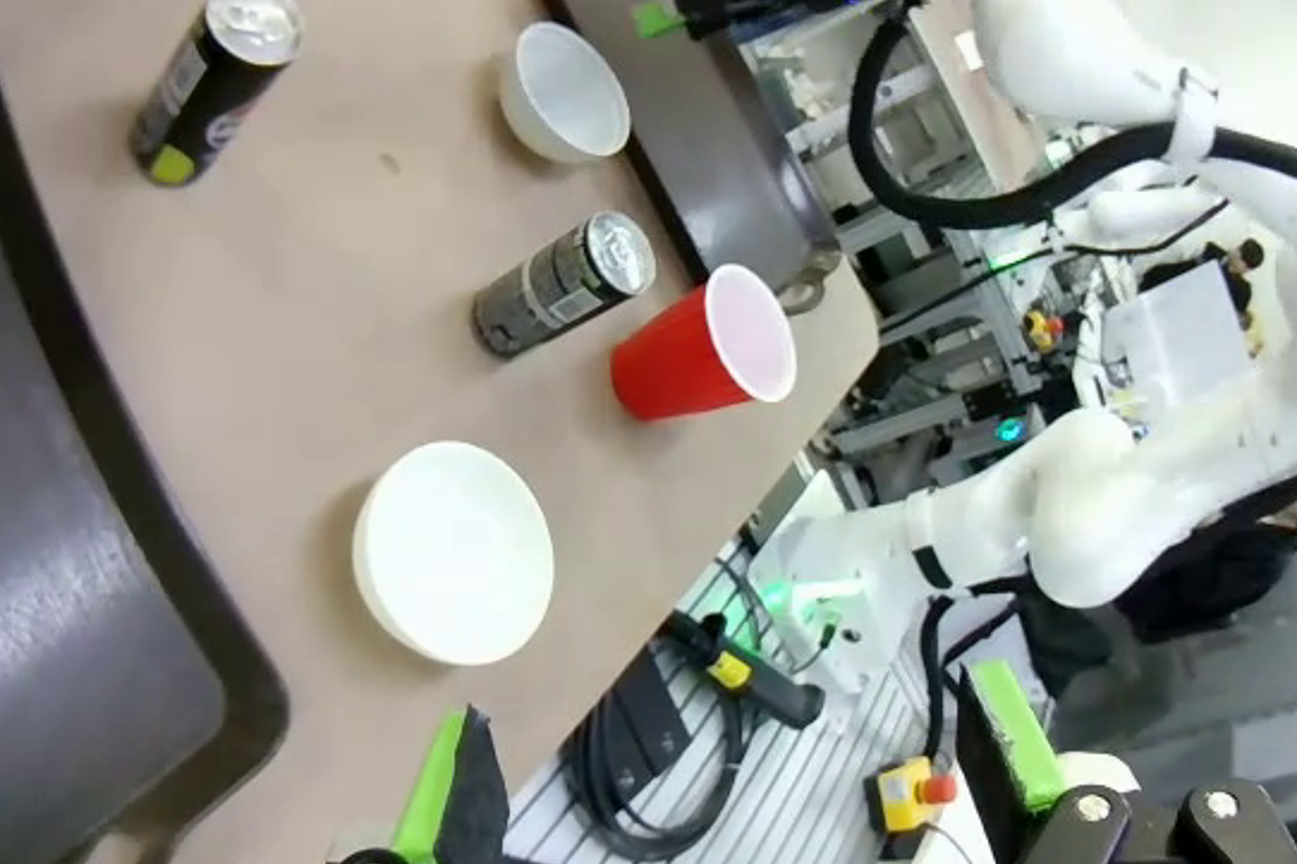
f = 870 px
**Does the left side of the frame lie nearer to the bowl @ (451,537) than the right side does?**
yes

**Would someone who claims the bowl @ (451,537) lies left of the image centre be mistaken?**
no

